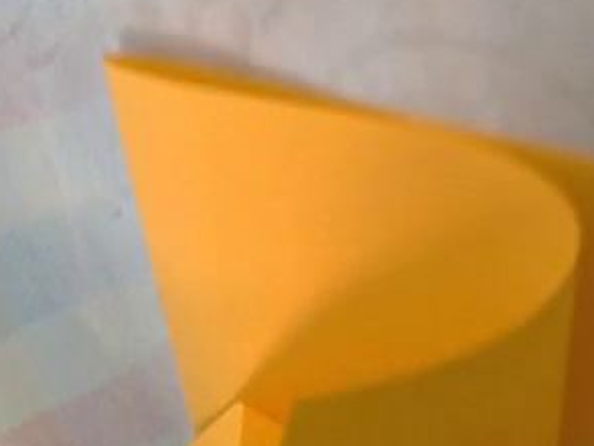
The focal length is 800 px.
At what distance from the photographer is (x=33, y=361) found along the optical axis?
18.3 centimetres

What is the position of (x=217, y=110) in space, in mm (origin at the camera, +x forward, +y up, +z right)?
(86, 12, -8)

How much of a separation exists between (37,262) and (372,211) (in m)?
0.099

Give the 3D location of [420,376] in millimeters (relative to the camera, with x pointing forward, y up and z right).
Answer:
(73, -14, 12)

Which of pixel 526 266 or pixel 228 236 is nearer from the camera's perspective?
pixel 526 266

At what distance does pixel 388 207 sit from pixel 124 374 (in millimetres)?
86

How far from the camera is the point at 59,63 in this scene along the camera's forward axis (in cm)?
11.6

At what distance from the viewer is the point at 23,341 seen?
0.182m

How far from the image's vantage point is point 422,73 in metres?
0.065

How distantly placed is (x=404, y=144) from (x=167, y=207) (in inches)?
1.72

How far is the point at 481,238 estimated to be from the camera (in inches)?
2.54

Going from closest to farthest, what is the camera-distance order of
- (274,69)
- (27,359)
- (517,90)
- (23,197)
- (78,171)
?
(517,90) < (274,69) < (78,171) < (23,197) < (27,359)

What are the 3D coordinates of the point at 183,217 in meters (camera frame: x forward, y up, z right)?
(0.101, 0.001, -0.014)

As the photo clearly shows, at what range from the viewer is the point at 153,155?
10.1 cm

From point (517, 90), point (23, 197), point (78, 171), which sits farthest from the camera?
point (23, 197)

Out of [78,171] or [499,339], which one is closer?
[499,339]

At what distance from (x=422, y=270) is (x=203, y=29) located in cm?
3.6

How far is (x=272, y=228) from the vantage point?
0.283 ft

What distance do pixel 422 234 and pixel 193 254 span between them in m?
0.040

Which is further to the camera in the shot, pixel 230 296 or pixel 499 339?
pixel 230 296

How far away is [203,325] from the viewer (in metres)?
0.107

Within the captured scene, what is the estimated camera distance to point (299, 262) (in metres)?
0.085

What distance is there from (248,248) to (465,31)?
4.0 cm
